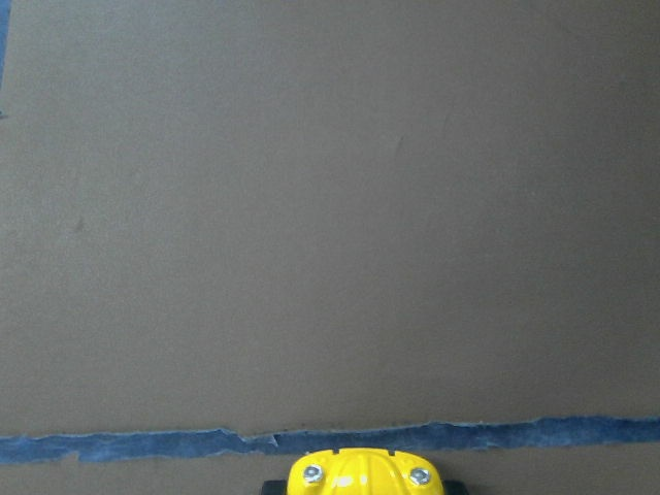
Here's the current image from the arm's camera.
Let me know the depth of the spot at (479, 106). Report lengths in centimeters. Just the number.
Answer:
19
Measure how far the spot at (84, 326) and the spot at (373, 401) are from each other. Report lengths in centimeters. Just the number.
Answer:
11
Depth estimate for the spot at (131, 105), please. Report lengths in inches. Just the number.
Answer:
8
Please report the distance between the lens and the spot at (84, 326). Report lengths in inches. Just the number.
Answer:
7
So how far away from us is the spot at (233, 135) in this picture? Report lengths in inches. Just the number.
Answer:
7
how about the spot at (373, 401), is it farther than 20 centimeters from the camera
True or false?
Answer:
False.
